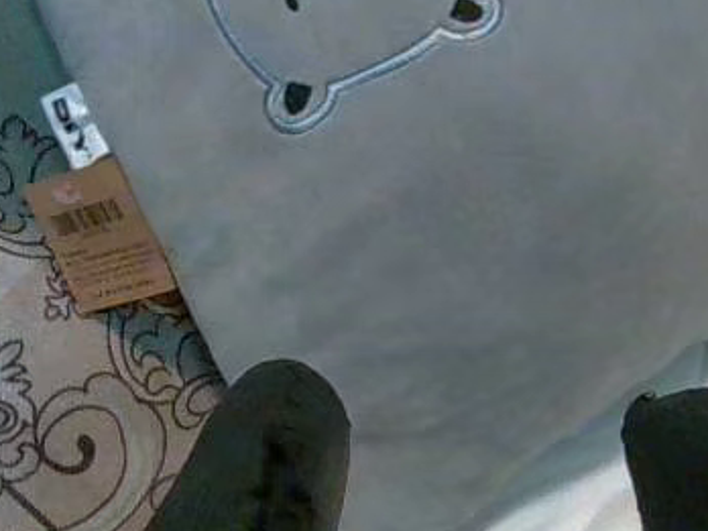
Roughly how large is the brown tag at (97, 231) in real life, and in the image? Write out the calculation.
Real span ≈ 5.1 cm
Endpoints: (69, 171), (132, 304)
Apparent span = sqrt((132 - 69)^2 + (304 - 171)^2) = 147 px
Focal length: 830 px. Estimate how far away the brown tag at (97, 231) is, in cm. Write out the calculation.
Depth = focal length * real span / apparent span = 830 * 5.1 / 147 = 28.8 cm
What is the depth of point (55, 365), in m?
0.297
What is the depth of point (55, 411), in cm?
29.8
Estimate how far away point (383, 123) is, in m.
0.244
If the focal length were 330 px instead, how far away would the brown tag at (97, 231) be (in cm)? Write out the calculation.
Depth = focal length * real span / apparent span = 330 * 5.1 / 147 = 11.4 cm
